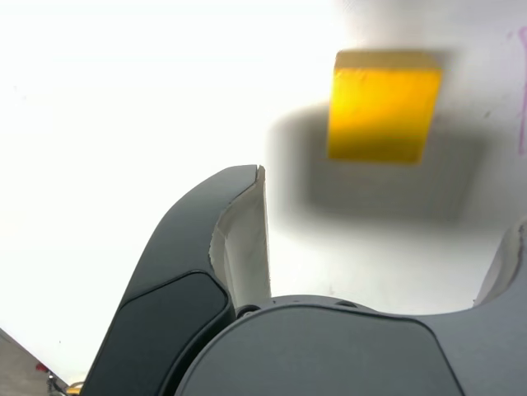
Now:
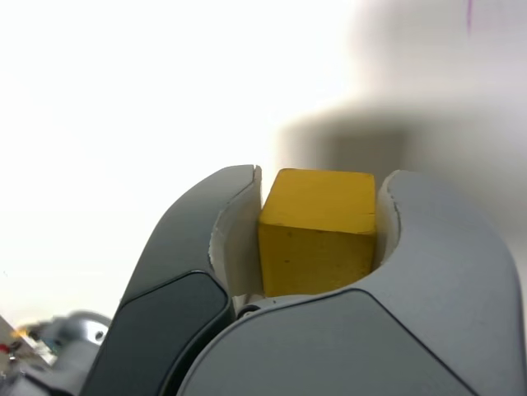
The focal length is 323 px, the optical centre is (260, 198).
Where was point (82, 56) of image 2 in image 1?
[135, 178]
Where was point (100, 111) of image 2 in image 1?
[152, 220]
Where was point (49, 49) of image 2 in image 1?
[103, 173]
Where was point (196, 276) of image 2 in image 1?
on the gripper
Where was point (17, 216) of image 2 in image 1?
[72, 299]
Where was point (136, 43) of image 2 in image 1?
[186, 168]
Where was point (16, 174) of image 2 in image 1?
[71, 267]
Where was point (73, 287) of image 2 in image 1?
hidden
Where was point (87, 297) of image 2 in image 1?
hidden
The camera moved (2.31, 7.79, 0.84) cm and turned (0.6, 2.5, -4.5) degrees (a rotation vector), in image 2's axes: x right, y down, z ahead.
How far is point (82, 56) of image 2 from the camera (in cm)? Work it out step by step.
In image 1: (135, 178)
Lens distortion: small
With the camera's turn undone = (135, 178) rotated by (-0.6, -2.5, 4.5) degrees = (120, 171)
Shift in y = 171 - 56 = 115 px
Pixels from centre = 171 - 198 = -27 px
Depth = (focal length * move down - pixels from centre * move ahead) / shift = (323 * 7.79 - (-27) * 0.84) / 115 = (2516.17 - (-22.68)) / 115 = 2538.85 / 115 = 22.1 cm
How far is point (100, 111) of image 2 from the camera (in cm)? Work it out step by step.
In image 1: (152, 220)
Lens distortion: small
With the camera's turn undone = (152, 220) rotated by (-0.6, -2.5, 4.5) degrees = (134, 215)
Shift in y = 215 - 111 = 104 px
Pixels from centre = 215 - 198 = 17 px
Depth = (focal length * move down - pixels from centre * move ahead) / shift = (323 * 7.79 - 17 * 0.84) / 104 = (2516.17 - 14.28) / 104 = 2501.89 / 104 = 24.1 cm
